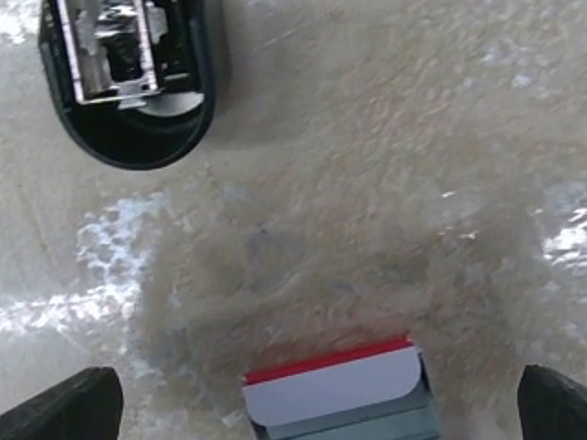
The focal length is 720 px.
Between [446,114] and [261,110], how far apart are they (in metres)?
0.037

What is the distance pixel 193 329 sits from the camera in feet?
0.524

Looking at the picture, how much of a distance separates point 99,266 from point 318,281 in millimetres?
47

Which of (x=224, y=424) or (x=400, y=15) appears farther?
(x=224, y=424)

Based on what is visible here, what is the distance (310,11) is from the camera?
142 millimetres

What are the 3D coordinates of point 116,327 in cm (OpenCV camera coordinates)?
(-3.9, 2.4, 16.1)

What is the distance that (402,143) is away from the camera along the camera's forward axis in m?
0.146

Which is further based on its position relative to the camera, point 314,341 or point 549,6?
point 314,341

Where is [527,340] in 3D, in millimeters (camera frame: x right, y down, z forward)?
(51, 26, 154)

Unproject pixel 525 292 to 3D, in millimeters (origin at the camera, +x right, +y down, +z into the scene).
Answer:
(50, 15, 152)

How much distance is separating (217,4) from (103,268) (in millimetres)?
60

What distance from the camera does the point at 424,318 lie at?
6.10 inches

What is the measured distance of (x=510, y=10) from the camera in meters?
0.139

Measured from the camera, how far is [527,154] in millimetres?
145

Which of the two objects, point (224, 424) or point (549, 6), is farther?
point (224, 424)

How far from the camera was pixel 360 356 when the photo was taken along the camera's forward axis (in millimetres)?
147

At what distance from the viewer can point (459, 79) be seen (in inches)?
5.61

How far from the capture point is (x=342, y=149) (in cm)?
14.8

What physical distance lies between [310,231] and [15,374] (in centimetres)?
7.7

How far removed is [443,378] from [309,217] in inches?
1.86

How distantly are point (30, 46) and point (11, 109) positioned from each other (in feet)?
0.043
